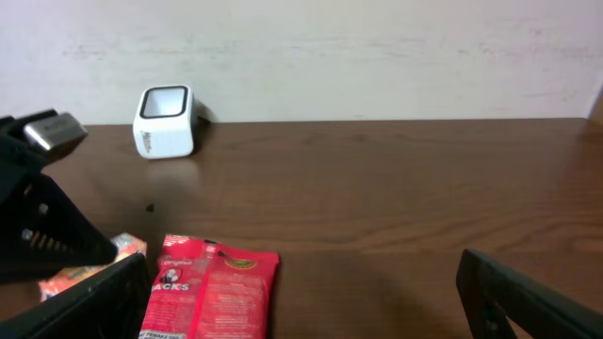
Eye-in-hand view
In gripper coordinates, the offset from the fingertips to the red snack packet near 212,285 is 7cm left, 12cm down and 11cm forward.
